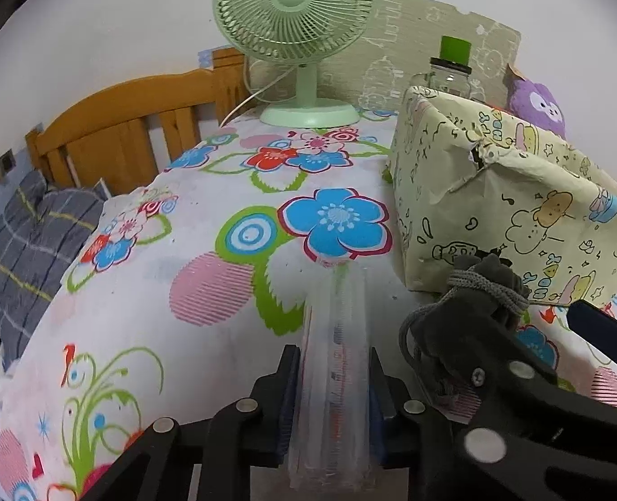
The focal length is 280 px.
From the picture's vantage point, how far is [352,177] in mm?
265

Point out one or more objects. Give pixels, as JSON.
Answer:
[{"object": "clear packet", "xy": [335, 373]}]

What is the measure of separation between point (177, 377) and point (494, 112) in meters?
0.31

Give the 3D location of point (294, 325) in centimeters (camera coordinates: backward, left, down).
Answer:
(-14.3, 0.7, 3.9)

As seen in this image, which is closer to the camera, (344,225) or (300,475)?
(300,475)

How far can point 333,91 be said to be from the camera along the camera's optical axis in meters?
0.52

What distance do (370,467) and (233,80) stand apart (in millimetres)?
616

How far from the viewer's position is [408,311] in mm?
146

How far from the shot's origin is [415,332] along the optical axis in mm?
107

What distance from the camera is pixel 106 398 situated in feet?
0.34

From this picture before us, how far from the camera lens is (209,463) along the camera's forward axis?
4.8cm

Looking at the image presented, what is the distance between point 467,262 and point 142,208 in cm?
26.5

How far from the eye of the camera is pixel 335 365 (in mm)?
95

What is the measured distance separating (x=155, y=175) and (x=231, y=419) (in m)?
0.80

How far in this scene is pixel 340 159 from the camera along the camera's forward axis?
11.85 inches

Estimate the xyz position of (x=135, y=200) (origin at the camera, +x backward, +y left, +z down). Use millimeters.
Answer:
(-250, 183, -58)

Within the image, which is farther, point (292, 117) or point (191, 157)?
point (292, 117)

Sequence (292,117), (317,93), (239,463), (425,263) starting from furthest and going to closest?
(317,93) → (292,117) → (425,263) → (239,463)
